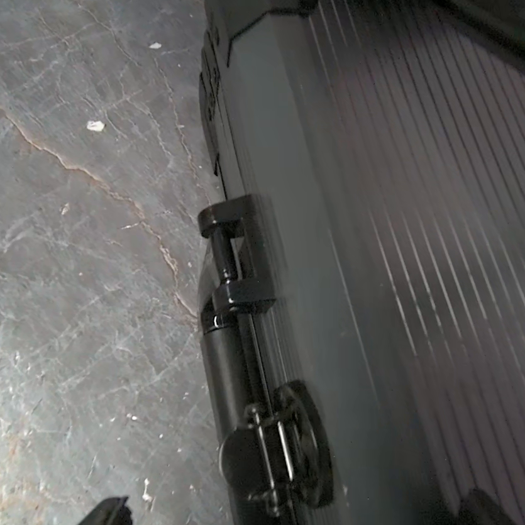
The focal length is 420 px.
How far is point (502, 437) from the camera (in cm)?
11.0
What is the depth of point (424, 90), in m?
0.139
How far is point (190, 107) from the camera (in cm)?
23.1
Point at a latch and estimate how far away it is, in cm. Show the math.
Location: (275, 458)
Edges: (222, 473), (325, 437)
Size in the image = √((325 - 222)² + (473 - 437)²) = 109 px
Physical size ≈ 2.9 cm
Depth = focal length · physical size / size in the image = 420 · 2.9 / 109 = 11.2 cm
